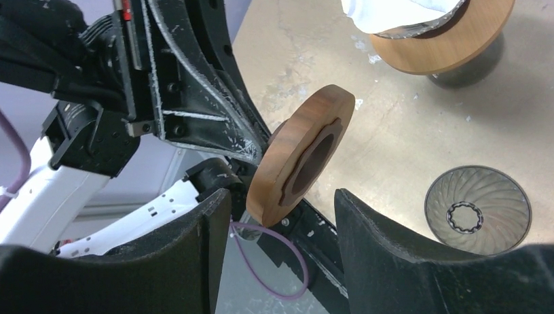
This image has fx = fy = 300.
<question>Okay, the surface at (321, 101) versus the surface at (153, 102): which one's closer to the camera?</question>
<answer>The surface at (321, 101)</answer>
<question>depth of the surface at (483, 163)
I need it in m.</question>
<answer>0.344 m</answer>
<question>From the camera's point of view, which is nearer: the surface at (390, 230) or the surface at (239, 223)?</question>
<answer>The surface at (390, 230)</answer>
